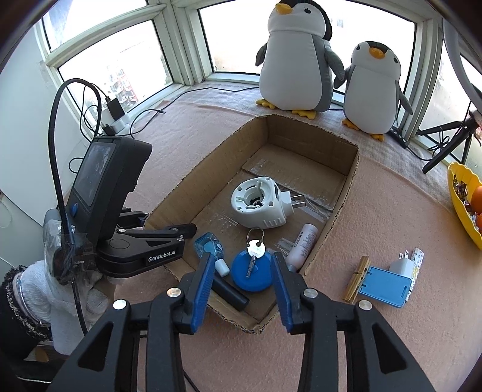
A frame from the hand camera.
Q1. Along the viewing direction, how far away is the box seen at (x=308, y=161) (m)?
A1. Somewhere near 0.286 meters.

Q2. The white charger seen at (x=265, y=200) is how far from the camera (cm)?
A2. The camera is 20.1 centimeters from the white charger seen at (x=265, y=200).

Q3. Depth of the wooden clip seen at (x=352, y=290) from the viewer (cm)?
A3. Roughly 16.7 centimeters from the viewpoint.

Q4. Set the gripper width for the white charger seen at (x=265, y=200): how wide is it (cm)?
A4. My estimate is 5.9 centimeters.

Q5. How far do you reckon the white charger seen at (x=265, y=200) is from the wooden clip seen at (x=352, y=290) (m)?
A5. Just about 0.144 meters.

